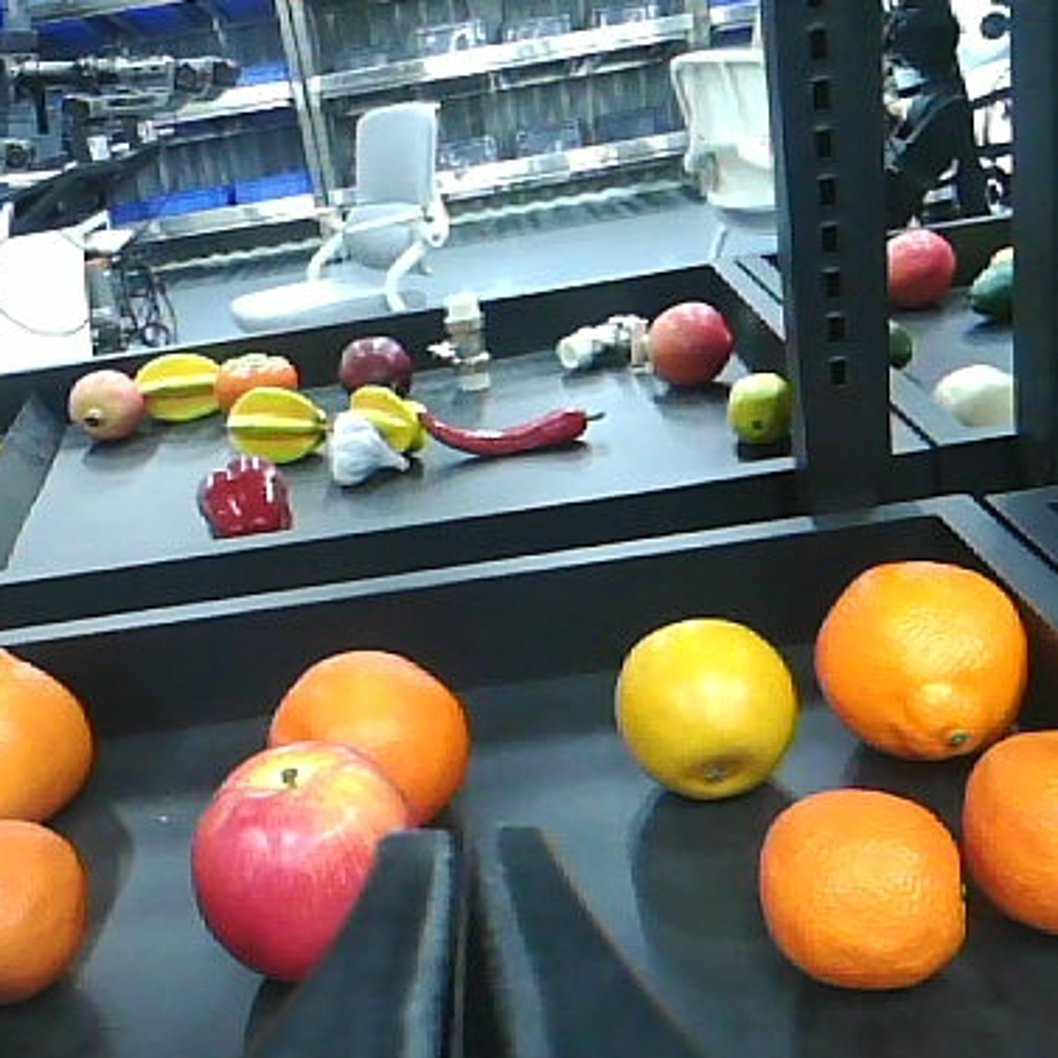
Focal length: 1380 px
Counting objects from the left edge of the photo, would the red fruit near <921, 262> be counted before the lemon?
no
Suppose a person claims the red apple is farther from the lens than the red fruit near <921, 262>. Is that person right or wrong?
wrong
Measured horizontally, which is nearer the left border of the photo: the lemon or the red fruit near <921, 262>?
the lemon
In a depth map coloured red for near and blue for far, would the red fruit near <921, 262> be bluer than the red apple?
yes
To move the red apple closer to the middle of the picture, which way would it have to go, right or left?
right
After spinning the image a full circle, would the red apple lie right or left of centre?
left
